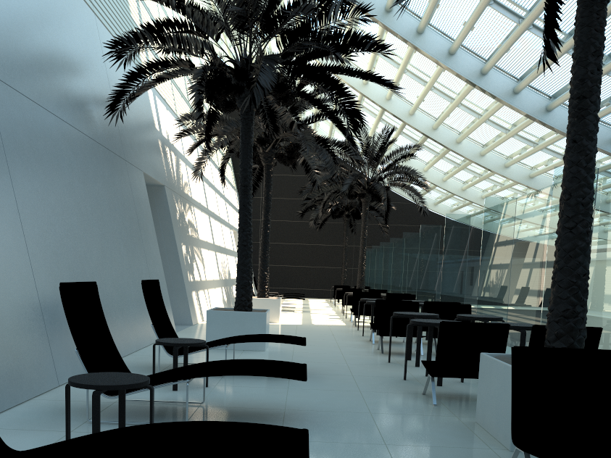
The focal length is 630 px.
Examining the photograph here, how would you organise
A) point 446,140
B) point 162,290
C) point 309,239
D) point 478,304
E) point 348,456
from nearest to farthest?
1. point 348,456
2. point 478,304
3. point 162,290
4. point 446,140
5. point 309,239

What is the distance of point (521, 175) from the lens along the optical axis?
23.2m

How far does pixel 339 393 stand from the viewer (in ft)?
22.3

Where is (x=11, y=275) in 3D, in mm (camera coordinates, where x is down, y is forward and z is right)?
(448, 6127, -2853)

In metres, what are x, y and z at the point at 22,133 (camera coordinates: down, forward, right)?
(-1.03, 7.29, -3.14)

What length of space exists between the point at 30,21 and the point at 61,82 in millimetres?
883

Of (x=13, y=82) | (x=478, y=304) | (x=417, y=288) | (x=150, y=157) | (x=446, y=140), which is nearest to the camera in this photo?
(x=13, y=82)

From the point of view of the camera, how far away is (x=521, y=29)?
46.9 feet

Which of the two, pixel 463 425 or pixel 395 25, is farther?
pixel 395 25

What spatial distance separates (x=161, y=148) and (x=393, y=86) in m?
6.68

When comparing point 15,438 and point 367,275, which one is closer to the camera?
point 15,438

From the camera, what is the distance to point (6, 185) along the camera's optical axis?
6.55m

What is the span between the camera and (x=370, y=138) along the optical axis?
2299 centimetres

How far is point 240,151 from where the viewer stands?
11199mm

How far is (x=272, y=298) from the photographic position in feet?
53.9

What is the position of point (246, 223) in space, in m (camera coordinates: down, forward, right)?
(-0.08, 11.02, -1.02)

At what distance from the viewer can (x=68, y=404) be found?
4.29 meters

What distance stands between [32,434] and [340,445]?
7.74 ft

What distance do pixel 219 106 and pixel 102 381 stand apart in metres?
8.93

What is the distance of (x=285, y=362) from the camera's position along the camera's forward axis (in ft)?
19.3

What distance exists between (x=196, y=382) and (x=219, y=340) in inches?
44.1

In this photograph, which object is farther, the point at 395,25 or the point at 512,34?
the point at 395,25

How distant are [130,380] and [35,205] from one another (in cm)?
361
